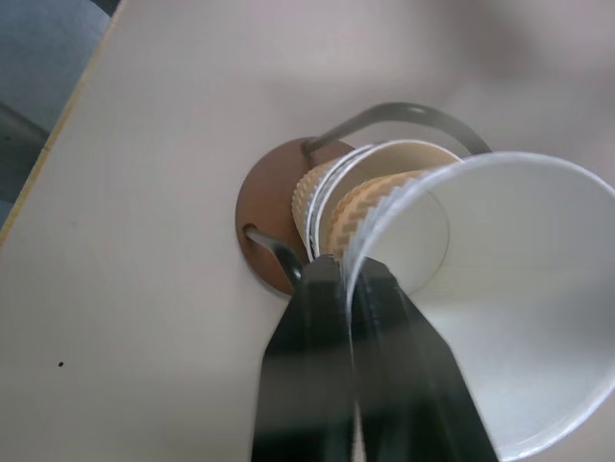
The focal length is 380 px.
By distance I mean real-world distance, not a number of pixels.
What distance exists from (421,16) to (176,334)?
10.91 inches

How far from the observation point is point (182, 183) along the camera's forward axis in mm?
236

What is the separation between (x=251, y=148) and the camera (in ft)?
0.803

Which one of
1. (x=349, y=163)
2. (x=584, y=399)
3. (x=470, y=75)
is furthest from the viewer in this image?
(x=470, y=75)

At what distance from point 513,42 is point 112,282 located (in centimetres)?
33.6

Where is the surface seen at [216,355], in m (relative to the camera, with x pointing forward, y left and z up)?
(0.243, 0.055, -0.080)

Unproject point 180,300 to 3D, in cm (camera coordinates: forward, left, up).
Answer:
(23.8, 7.7, -4.4)

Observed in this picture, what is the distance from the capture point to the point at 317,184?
0.186m

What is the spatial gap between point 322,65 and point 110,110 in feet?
0.452

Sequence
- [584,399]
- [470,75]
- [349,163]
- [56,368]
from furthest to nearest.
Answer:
1. [470,75]
2. [56,368]
3. [349,163]
4. [584,399]

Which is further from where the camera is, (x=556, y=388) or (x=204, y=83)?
(x=204, y=83)

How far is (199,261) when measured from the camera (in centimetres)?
23.9

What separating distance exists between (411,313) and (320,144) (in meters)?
0.196

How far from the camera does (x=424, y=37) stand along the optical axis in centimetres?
27.2

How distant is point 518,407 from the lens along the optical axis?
91 millimetres

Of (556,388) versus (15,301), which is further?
(15,301)

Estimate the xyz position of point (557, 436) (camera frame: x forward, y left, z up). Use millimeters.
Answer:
(84, -57, -46)

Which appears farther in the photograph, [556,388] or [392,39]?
[392,39]

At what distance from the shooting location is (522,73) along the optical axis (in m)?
0.293

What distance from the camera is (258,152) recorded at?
0.246 meters

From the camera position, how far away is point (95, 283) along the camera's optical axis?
228 mm

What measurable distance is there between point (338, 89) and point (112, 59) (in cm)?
14.2

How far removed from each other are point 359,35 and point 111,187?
0.192 meters
